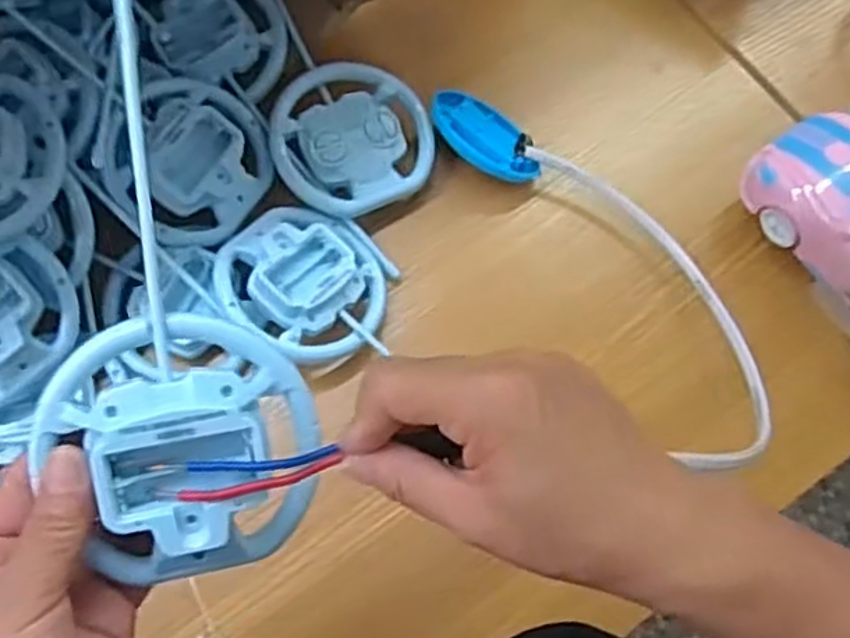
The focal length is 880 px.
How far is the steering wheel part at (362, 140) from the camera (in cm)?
56.9
